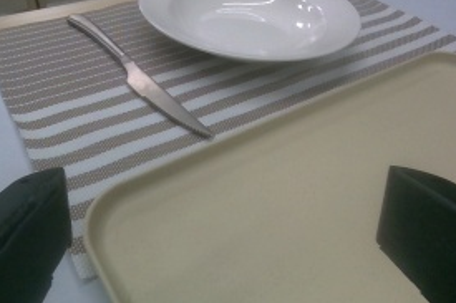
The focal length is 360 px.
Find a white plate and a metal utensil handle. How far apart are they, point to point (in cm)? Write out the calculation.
White plate: pixel (251, 14), depth: about 38.4 cm
Metal utensil handle: pixel (78, 20), depth: about 36.9 cm
Gap in the image plane: about 18.0 cm
Depth gap = 38.4 - 36.9 = 1.5 cm
Total distance = sqrt(gap in the image plane^2 + depth gap^2) = sqrt(18.0^2 + 1.5^2) = 18.1 cm
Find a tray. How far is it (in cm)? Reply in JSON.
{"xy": [246, 270], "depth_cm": 18.8}
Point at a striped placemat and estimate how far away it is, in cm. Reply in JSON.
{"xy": [92, 131], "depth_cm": 25.8}
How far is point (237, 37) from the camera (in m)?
0.35
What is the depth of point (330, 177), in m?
0.24
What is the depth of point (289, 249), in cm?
19.8
